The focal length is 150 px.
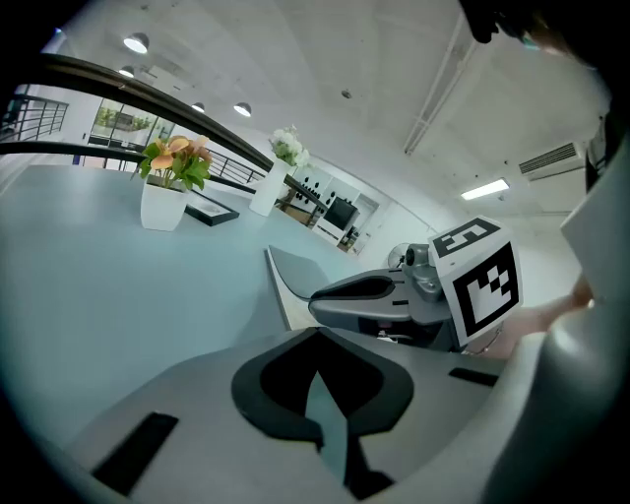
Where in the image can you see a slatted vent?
[551,158]

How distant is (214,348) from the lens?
0.334 feet

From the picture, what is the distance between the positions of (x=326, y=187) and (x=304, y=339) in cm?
556.0

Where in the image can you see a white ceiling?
(294,79)

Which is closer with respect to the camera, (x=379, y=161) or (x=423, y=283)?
(x=423, y=283)

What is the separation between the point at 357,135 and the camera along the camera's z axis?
10.561ft

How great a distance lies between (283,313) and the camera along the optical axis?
188 millimetres

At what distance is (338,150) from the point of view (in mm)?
3436

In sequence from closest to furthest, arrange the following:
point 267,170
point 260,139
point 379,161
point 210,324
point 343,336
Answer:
point 343,336 → point 210,324 → point 267,170 → point 379,161 → point 260,139

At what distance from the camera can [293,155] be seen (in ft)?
1.634

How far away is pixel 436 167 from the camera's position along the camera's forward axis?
2.823 metres

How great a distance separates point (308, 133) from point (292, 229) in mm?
4371

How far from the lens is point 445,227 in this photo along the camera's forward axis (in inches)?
117.22

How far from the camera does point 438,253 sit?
98mm

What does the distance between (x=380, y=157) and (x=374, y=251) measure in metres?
2.426

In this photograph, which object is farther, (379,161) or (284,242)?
(379,161)

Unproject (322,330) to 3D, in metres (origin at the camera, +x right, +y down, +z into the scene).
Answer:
(0.006, 0.056, 0.101)

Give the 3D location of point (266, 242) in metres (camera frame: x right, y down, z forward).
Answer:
(-0.123, -0.028, 0.371)

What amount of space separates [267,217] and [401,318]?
0.625 m
